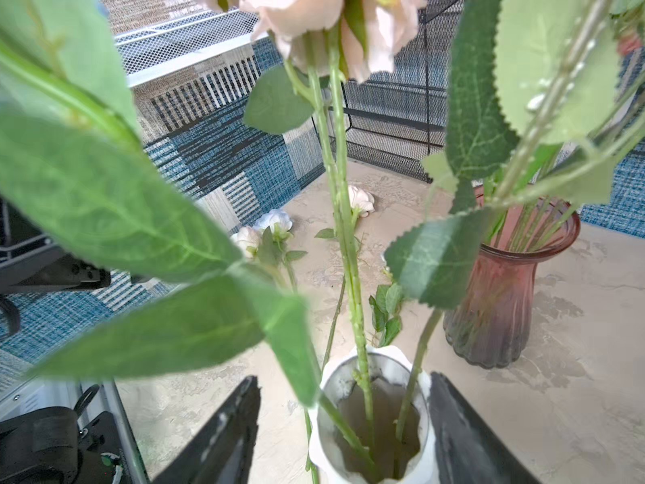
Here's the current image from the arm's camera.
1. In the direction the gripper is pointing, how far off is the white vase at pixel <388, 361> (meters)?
Around 0.053 m forward.
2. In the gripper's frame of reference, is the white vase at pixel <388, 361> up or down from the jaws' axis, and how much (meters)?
Go 0.047 m down.
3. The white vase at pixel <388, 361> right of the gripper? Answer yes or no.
yes
